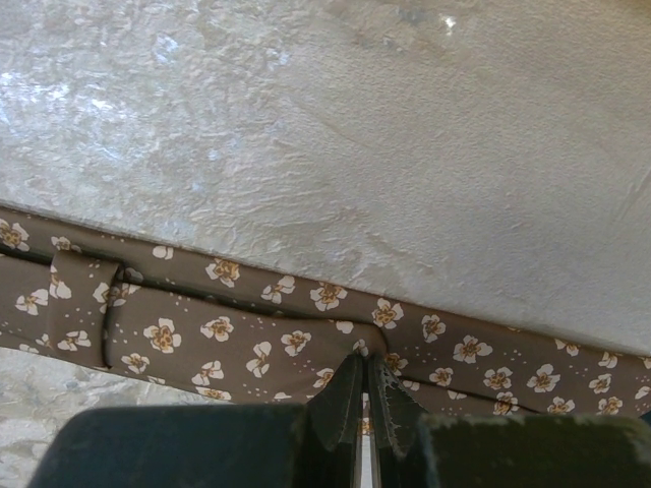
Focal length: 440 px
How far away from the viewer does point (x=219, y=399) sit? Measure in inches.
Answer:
Around 6.3 in.
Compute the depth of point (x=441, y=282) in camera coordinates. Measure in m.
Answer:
About 0.135 m from the camera.
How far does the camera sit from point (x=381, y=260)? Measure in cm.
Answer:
13.3 cm from the camera.
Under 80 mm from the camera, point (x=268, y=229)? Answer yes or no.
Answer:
no
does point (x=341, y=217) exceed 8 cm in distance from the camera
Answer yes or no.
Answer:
yes
